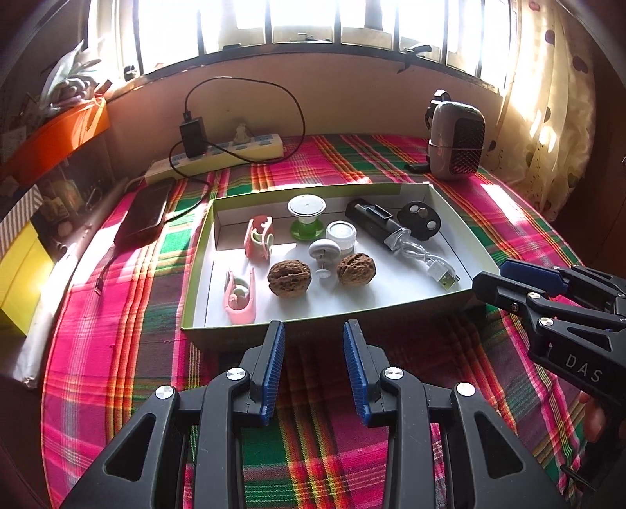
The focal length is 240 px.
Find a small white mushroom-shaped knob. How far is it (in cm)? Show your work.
Pixel: (324, 249)
Edges: (308, 250), (332, 261)
Apparent span = sqrt((332 - 308)**2 + (261 - 250)**2) = 26 px
Physical span ~ 2.1 cm
Distance = focal length * physical span / apparent span = 240 * 2.1 / 26 = 19.4 cm
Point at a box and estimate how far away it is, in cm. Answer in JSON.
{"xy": [401, 294], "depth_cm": 18.6}
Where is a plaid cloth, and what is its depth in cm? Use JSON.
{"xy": [118, 345], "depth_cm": 14.9}
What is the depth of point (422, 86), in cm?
40.8
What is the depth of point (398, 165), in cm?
36.8
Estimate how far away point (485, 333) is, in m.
0.155
